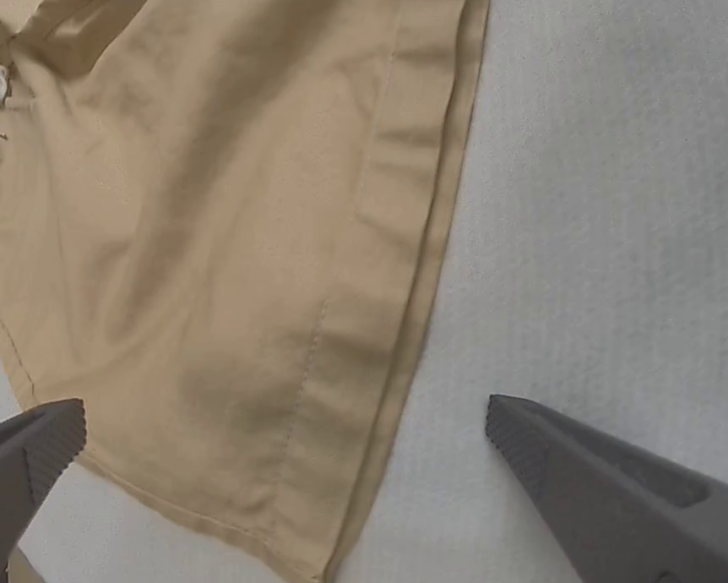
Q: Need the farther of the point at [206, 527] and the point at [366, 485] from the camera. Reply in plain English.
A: Looks like the point at [206, 527].
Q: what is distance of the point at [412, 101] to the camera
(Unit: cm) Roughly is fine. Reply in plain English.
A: 11 centimetres or so.
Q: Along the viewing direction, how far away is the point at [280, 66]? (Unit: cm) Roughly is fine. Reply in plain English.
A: Its depth is about 13 centimetres.
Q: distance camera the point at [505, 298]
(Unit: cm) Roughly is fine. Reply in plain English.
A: The point at [505, 298] sits about 10 centimetres away.
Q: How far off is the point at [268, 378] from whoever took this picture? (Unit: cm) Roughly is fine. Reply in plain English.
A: 12 centimetres from the camera.
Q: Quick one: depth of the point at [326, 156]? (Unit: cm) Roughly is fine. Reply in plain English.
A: Its depth is about 12 centimetres.
